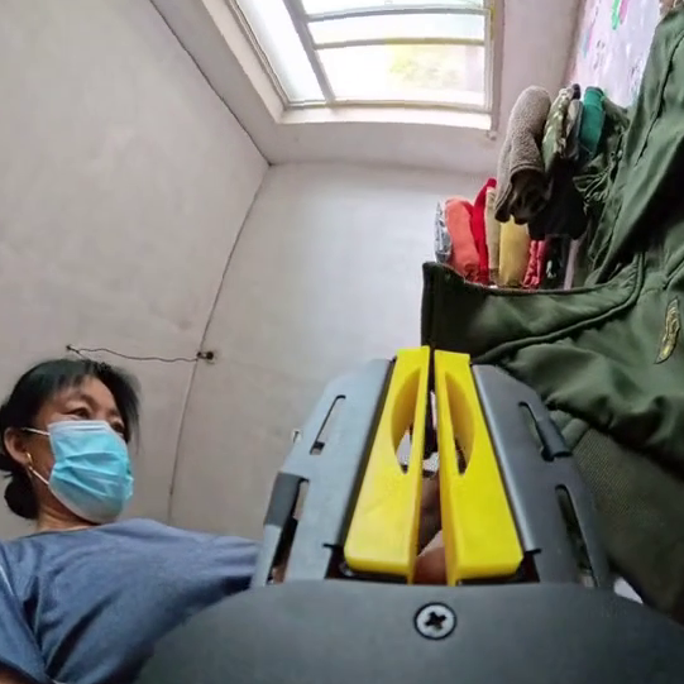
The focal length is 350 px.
(1) Give me the depth of point (x=368, y=237). [cm] A rough figure will do. Write numbers in words.
Solution: Three hundred forty-nine centimetres.
(2) What distance is there between point (x=382, y=493) and point (x=477, y=29) (cm)? A rough figure will do. Write numbers in words.
Solution: Three hundred twenty-three centimetres.
(3) In the actual world, point (x=273, y=367) is how far from point (x=234, y=401) (cm)? A rough figure will do. Write numbers in words.
Solution: Fifty-six centimetres.
(4) Looking at this photo, what's the depth of point (x=234, y=401) (cm)? A rough figure will do. Write numbers in words.
Solution: Three hundred fifty-eight centimetres.
(5) Find the depth of point (x=477, y=29). [cm] A rough figure will do. Write numbers in words.
Solution: One hundred ninety-six centimetres.
(6) Is point (x=440, y=52) less than 100 centimetres away from where the picture was taken? (yes/no)
Solution: No.
(7) Compute the depth of point (x=382, y=493) in camera coordinates. [cm] A rough figure will do. Write numbers in words.
Solution: Seven centimetres.
(8) Compute the depth of point (x=273, y=367) in camera coordinates. [cm] A rough figure will do. Write numbers in words.
Solution: Three hundred fifty-two centimetres.
